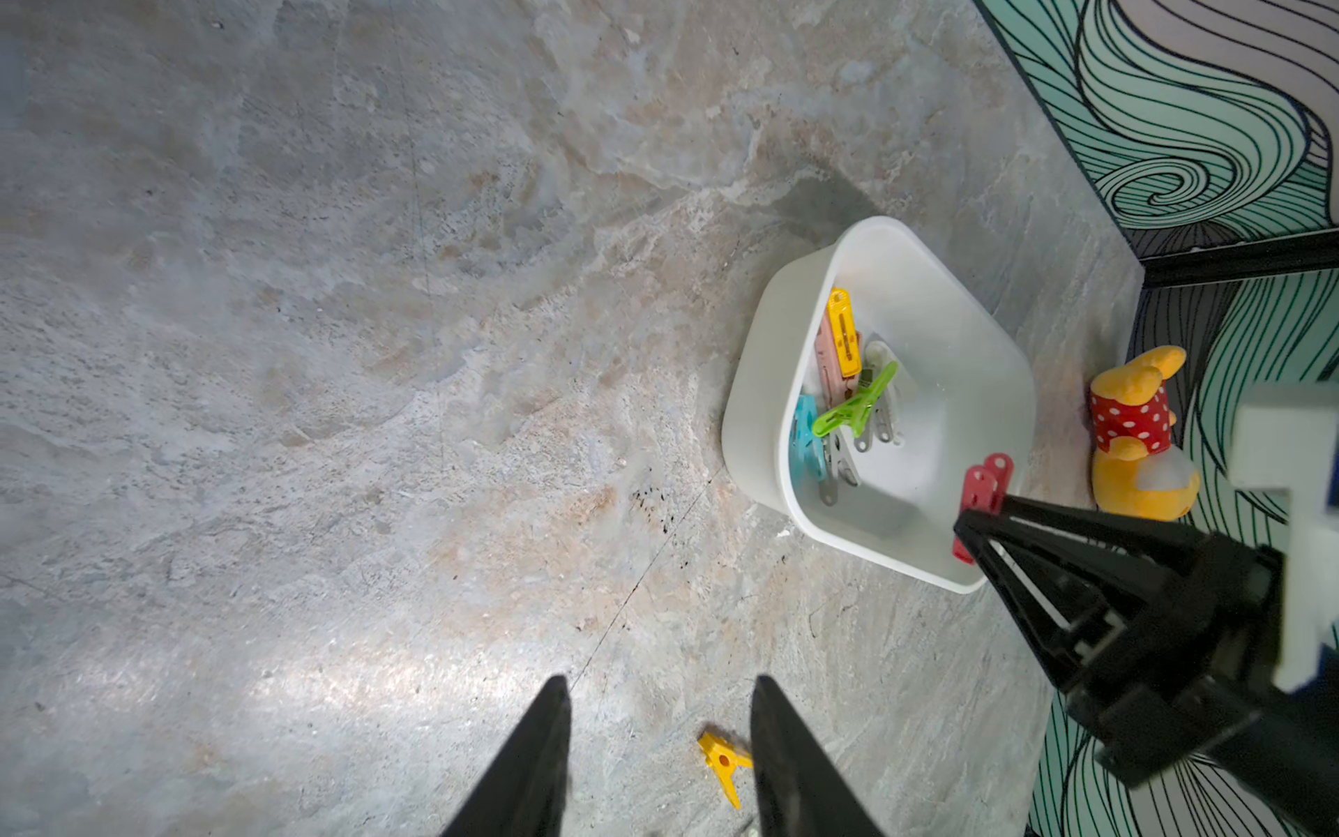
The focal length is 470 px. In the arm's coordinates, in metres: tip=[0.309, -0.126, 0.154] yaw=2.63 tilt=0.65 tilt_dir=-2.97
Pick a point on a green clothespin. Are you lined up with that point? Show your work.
Green clothespin: pixel (848, 413)
Spot straight below the gripper: (501, 521)
Offset right in the picture: about 0.220 m
Offset up in the picture: about 0.042 m
Picture right, in the arm's axes = (cos(yaw), sin(yaw)) = (cos(2.63), sin(2.63)) = (-0.872, 0.490)
Picture up, in the arm's axes = (-sin(yaw), cos(yaw)) = (-0.490, -0.872)
Move = offset right * picture right + offset up * picture up = 0.220 * (-0.872, 0.490) + 0.042 * (-0.490, -0.872) = (-0.212, 0.071) m
Goal = tip + move = (0.309, -0.126) + (-0.212, 0.071) = (0.097, -0.055) m
Length of the move = sqrt((-0.212)^2 + 0.071^2) = 0.224 m
Lined up (within 0.02 m)? 0.224 >= 0.02, so no
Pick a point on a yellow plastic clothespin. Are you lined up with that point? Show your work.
Yellow plastic clothespin: pixel (722, 757)
Spot straight below the gripper: (501, 521)
Offset right in the picture: about 0.130 m
Offset up in the picture: about -0.159 m
Picture right, in the arm's axes = (cos(yaw), sin(yaw)) = (cos(2.63), sin(2.63)) = (-0.872, 0.490)
Picture up, in the arm's axes = (-sin(yaw), cos(yaw)) = (-0.490, -0.872)
Move = offset right * picture right + offset up * picture up = 0.130 * (-0.872, 0.490) + (-0.159) * (-0.490, -0.872) = (-0.035, 0.202) m
Goal = tip + move = (0.309, -0.126) + (-0.035, 0.202) = (0.274, 0.076) m
Length of the move = sqrt((-0.035)^2 + 0.202^2) = 0.205 m
Lined up (within 0.02 m)? 0.205 >= 0.02, so no
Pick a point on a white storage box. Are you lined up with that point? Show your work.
White storage box: pixel (969, 413)
Spot straight below the gripper: (501, 521)
Offset right in the picture: about 0.365 m
Offset up in the picture: about 0.039 m
Picture right, in the arm's axes = (cos(yaw), sin(yaw)) = (cos(2.63), sin(2.63)) = (-0.872, 0.490)
Picture up, in the arm's axes = (-sin(yaw), cos(yaw)) = (-0.490, -0.872)
Move = offset right * picture right + offset up * picture up = 0.365 * (-0.872, 0.490) + 0.039 * (-0.490, -0.872) = (-0.337, 0.145) m
Goal = tip + move = (0.309, -0.126) + (-0.337, 0.145) = (-0.028, 0.019) m
Length of the move = sqrt((-0.337)^2 + 0.145^2) = 0.367 m
Lined up (within 0.02 m)? 0.367 >= 0.02, so no
